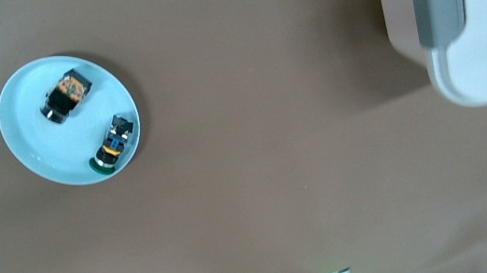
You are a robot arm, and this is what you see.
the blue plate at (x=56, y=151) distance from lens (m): 0.524
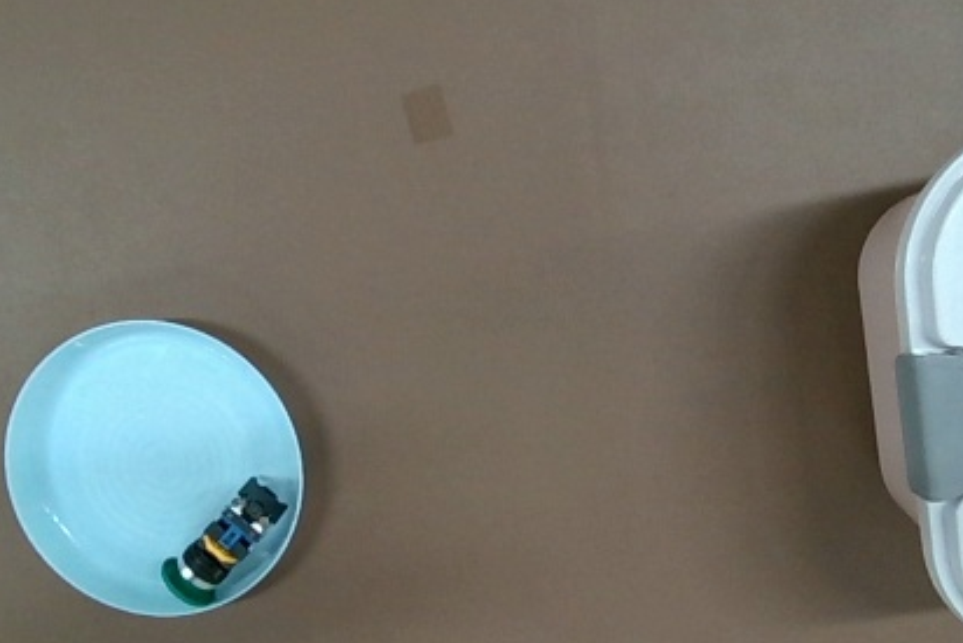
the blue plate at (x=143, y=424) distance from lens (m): 0.565
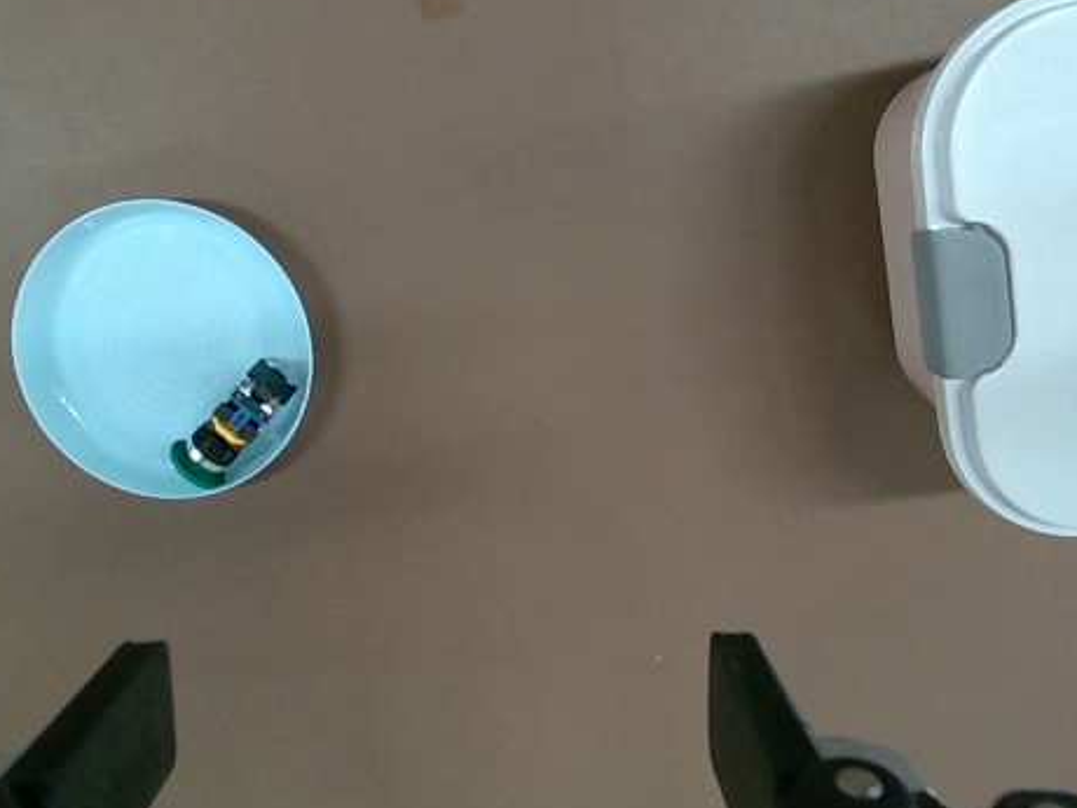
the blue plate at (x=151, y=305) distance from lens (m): 0.561
